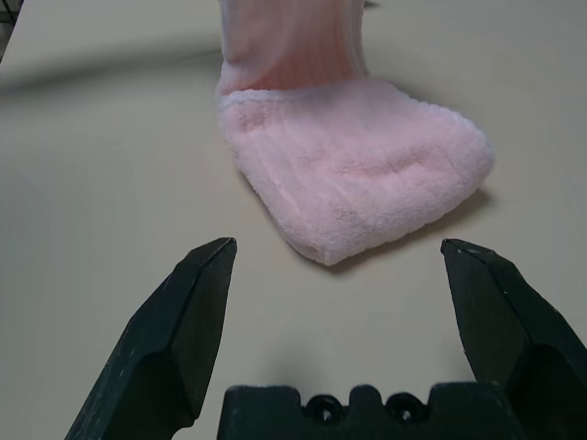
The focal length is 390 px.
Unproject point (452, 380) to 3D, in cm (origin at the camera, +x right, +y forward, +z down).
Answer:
(6.5, 15.5, 6.5)

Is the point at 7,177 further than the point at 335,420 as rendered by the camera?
Yes

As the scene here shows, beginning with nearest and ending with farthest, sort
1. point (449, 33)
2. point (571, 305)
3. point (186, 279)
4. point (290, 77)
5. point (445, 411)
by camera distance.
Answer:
point (445, 411) → point (186, 279) → point (571, 305) → point (290, 77) → point (449, 33)

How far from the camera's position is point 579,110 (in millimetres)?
315

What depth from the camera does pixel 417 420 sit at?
0.06 metres

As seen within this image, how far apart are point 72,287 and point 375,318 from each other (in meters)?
0.14

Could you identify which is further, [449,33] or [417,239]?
[449,33]

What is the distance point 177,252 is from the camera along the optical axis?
0.20 meters

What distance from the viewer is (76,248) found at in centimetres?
19.7

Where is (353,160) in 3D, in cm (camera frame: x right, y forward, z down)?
(3.6, 22.7, -3.5)

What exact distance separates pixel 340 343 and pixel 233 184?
116mm

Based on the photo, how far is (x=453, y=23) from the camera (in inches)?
17.78

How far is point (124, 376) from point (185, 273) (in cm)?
3.0

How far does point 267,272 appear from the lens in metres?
0.19

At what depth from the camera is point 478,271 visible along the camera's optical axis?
0.10 meters

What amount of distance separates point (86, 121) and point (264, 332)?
213 mm

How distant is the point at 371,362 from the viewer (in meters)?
0.16

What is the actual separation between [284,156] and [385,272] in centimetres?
9.3

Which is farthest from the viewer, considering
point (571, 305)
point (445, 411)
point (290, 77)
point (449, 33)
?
point (449, 33)

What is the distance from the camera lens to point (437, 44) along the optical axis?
15.86 inches

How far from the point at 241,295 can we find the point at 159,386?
0.10 meters

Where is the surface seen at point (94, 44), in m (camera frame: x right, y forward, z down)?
(-0.193, 0.374, -0.170)
